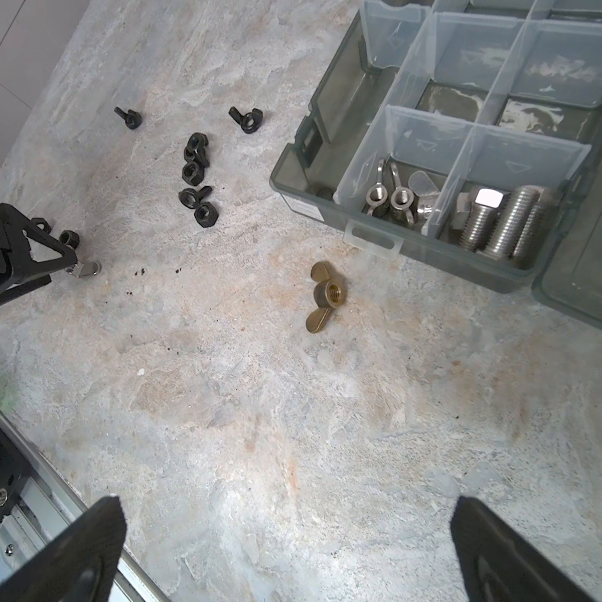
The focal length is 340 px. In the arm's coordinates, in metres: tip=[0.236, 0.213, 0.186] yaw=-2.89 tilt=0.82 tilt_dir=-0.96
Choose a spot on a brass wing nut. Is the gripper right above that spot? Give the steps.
Brass wing nut: pixel (327, 293)
Where the gripper would land: (366, 460)
Error right in the picture ≈ -0.019 m
Error up in the picture ≈ 0.116 m
Picture right, in the arm's axes = (cos(yaw), sin(yaw)) = (cos(-2.89), sin(-2.89)) = (-0.969, -0.249)
Picture up, in the arm's axes = (-sin(yaw), cos(yaw)) = (0.249, -0.969)
Move = error right × picture right + error up × picture up = -0.019 × (-0.969, -0.249) + 0.116 × (0.249, -0.969) = (0.047, -0.108) m
New position = tip + move = (0.236, 0.213) + (0.047, -0.108) = (0.283, 0.105) m
Distance to move = √(0.047² + (-0.108)²) = 0.118 m
Lined up (within 0.02 m)? 0.118 ≥ 0.02, so no
